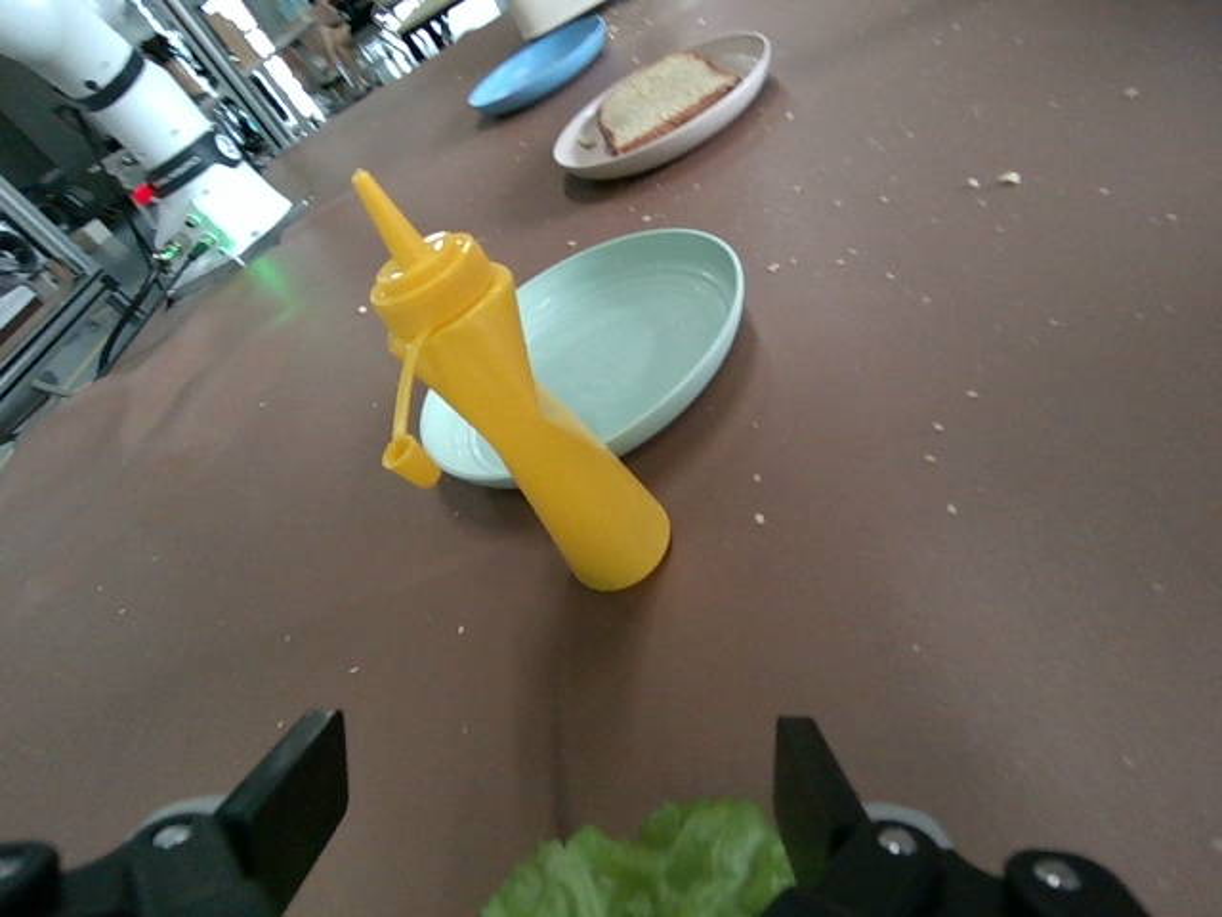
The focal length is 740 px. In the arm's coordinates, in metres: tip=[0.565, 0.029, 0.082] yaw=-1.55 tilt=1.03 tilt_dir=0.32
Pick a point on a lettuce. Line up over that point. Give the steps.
Lettuce: pixel (707, 858)
Where the gripper would land: (701, 850)
Gap right in the picture ~ 0.002 m
Gap up in the picture ~ -0.002 m
Picture right, in the arm's axes = (cos(yaw), sin(yaw)) = (cos(-1.55), sin(-1.55)) = (0.021, -1.000)
Picture up, in the arm's axes = (-sin(yaw), cos(yaw)) = (1.000, 0.021)
Move = gap right * picture right + gap up * picture up = 0.002 * (0.021, -1.000) + (-0.002) * (1.000, 0.021) = (-0.002, -0.002) m
New position = tip + move = (0.565, 0.029) + (-0.002, -0.002) = (0.563, 0.027) m
Distance to move = sqrt((-0.002)**2 + (-0.002)**2) = 0.003 m
Lined up already (within 0.02 m)? 0.003 < 0.02, so yes
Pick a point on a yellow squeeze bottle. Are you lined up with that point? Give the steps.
Yellow squeeze bottle: pixel (447, 304)
Where the gripper would land: (701, 850)
Gap right in the picture ~ -0.014 m
Gap up in the picture ~ 0.113 m
Picture right, in the arm's axes = (cos(yaw), sin(yaw)) = (cos(-1.55), sin(-1.55)) = (0.021, -1.000)
Picture up, in the arm's axes = (-sin(yaw), cos(yaw)) = (1.000, 0.021)
Move = gap right * picture right + gap up * picture up = -0.014 * (0.021, -1.000) + 0.113 * (1.000, 0.021) = (0.113, 0.016) m
New position = tip + move = (0.565, 0.029) + (0.113, 0.016) = (0.678, 0.045) m
Distance to move = sqrt(0.113**2 + 0.016**2) = 0.114 m
Lined up (within 0.02 m)? 0.114 >= 0.02, so no
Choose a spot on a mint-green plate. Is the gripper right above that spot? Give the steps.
Mint-green plate: pixel (631, 325)
Where the gripper would land: (701, 850)
Gap right in the picture ~ -0.012 m
Gap up in the picture ~ 0.293 m
Picture right, in the arm's axes = (cos(yaw), sin(yaw)) = (cos(-1.55), sin(-1.55)) = (0.021, -1.000)
Picture up, in the arm's axes = (-sin(yaw), cos(yaw)) = (1.000, 0.021)
Move = gap right * picture right + gap up * picture up = -0.012 * (0.021, -1.000) + 0.293 * (1.000, 0.021) = (0.293, 0.018) m
New position = tip + move = (0.565, 0.029) + (0.293, 0.018) = (0.858, 0.047) m
Distance to move = sqrt(0.293**2 + 0.018**2) = 0.294 m
Lined up (within 0.02 m)? 0.294 >= 0.02, so no
